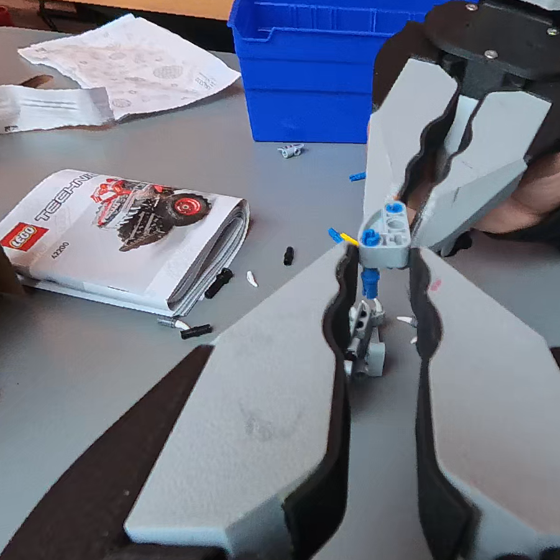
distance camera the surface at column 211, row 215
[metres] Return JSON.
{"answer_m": 0.344}
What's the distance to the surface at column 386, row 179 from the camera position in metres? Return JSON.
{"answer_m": 0.170}
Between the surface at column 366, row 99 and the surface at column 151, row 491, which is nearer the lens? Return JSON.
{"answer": "surface at column 151, row 491"}
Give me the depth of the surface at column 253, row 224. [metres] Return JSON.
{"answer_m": 0.386}
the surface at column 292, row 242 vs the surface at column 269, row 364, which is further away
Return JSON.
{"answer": "surface at column 292, row 242"}
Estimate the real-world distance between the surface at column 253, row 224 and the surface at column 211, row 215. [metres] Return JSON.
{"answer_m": 0.049}
